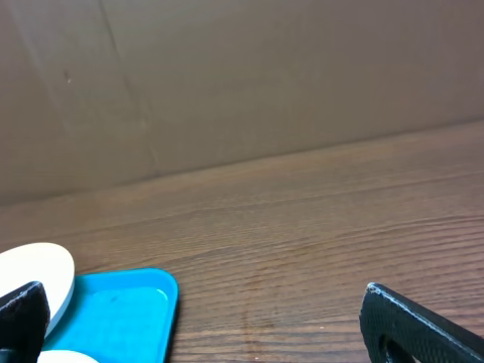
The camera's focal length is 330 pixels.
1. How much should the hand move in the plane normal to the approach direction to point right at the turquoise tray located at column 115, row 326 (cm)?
To center the turquoise tray located at column 115, row 326 on the tool axis, the gripper moves 8.9 cm left and 20.0 cm down.
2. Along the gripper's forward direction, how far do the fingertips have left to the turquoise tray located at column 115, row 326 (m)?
0.166 m forward.
